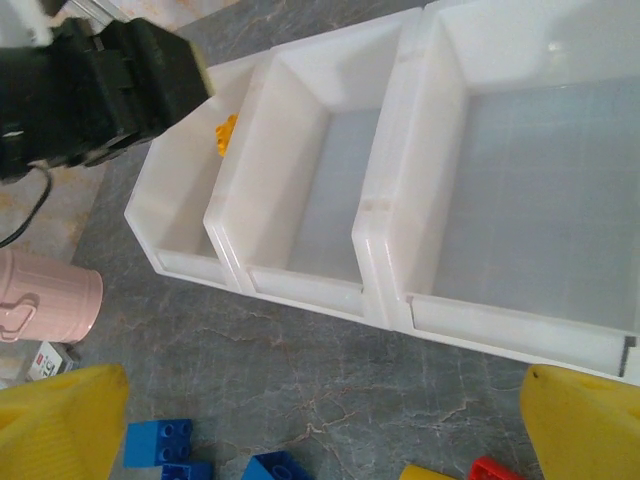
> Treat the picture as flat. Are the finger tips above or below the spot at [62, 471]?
above
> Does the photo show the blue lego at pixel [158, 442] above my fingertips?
nope
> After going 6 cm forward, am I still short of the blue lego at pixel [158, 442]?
yep
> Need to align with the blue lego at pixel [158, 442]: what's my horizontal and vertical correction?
left: 12.5 cm / down: 19.4 cm
